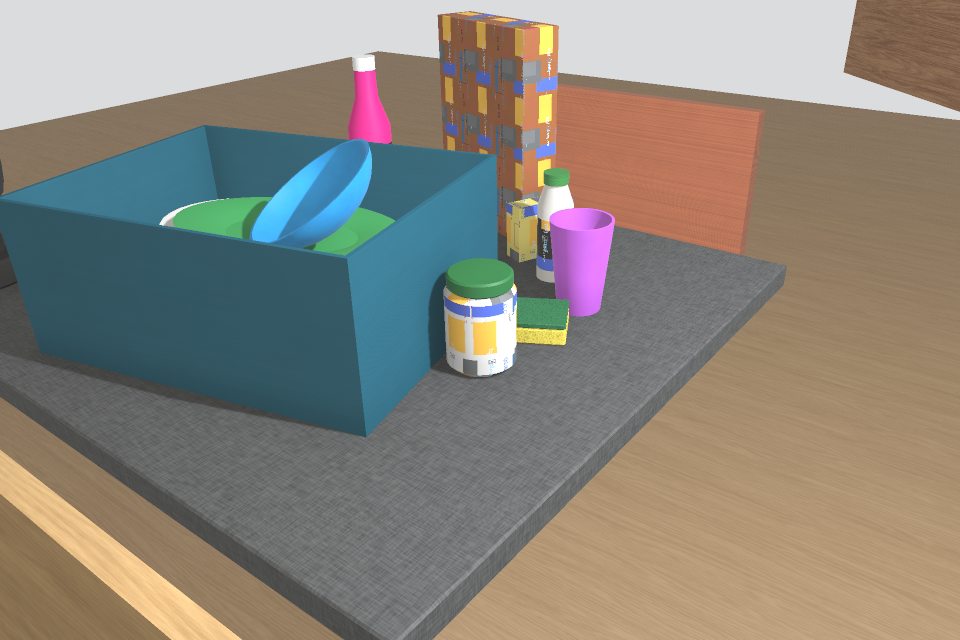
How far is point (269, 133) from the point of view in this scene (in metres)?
0.96

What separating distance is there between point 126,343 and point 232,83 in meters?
5.51

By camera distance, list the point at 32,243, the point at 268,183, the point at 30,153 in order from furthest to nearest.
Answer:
1. the point at 30,153
2. the point at 268,183
3. the point at 32,243

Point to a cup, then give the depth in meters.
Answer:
(581, 256), 0.845 meters

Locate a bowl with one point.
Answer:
(315, 196)

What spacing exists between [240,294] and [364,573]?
266 millimetres

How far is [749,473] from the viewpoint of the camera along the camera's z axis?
1.77 meters

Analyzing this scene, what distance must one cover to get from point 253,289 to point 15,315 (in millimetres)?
426

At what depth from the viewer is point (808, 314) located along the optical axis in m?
2.43

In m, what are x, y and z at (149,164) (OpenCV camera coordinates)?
(-0.386, -0.181, 0.927)

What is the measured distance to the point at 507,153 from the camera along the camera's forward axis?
104.1 cm

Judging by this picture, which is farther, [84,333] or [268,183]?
[268,183]

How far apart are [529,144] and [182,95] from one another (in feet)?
16.71

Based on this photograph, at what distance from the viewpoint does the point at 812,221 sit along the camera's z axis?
3120 millimetres

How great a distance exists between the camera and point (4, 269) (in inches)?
38.47

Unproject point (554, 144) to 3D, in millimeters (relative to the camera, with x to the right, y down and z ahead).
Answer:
(97, -229, 1037)

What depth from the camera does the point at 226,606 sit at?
1467 mm

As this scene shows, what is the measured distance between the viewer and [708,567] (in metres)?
1.53

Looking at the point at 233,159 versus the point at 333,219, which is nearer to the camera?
the point at 333,219
